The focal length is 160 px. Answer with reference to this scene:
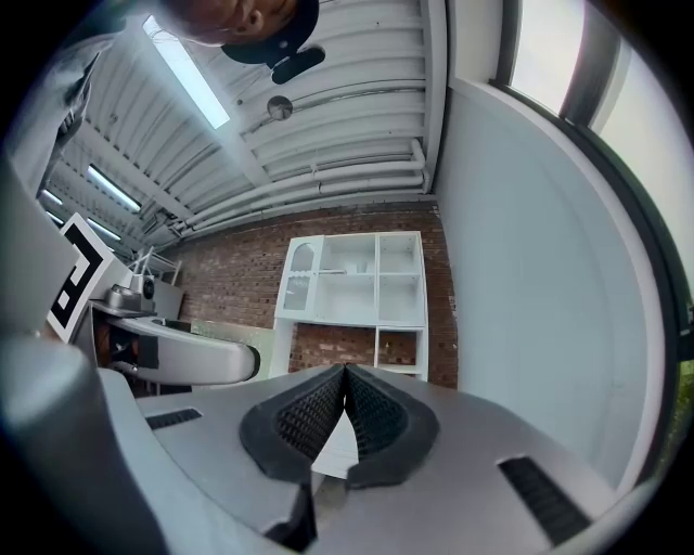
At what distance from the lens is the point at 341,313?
1235 mm

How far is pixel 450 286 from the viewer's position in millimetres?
1192

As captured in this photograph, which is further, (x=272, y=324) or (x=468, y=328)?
(x=272, y=324)

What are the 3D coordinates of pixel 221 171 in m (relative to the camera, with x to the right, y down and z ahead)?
(-1.611, -1.359, 1.582)

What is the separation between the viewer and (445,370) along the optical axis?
98.6cm

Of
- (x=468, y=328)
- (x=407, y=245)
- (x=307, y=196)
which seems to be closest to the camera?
(x=468, y=328)

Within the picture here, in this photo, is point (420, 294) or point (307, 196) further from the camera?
point (307, 196)

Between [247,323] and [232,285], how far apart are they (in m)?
0.55

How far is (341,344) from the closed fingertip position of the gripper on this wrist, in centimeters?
120.5

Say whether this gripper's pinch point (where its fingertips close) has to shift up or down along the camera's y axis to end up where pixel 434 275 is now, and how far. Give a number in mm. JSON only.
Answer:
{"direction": "up", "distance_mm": 66}

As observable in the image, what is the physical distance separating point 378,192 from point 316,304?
121.5 centimetres

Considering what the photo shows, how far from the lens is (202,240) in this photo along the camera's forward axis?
7.322 feet

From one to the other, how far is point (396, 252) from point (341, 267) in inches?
18.53

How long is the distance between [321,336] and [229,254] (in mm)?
1678

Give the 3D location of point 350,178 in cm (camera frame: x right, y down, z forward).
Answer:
(3.3, -95.0, 143.0)

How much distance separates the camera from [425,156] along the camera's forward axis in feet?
4.18

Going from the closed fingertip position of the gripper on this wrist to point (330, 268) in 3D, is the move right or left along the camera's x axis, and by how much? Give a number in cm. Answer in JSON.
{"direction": "left", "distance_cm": 13.1}

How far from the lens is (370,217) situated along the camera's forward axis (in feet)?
5.22

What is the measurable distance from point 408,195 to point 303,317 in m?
1.56

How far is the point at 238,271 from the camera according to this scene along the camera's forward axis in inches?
68.23

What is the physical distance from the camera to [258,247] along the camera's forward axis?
1.78 meters

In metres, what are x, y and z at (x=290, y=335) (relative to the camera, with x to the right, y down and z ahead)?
(-0.453, 0.460, 1.222)

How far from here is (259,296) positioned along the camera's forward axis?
153.6 cm

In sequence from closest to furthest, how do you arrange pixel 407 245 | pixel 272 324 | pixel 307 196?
pixel 407 245, pixel 272 324, pixel 307 196

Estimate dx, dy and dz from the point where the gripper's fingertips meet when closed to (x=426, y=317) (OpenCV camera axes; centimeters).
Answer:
(45.8, 17.2, 76.0)

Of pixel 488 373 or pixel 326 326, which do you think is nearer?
pixel 488 373

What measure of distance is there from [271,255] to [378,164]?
1393 mm
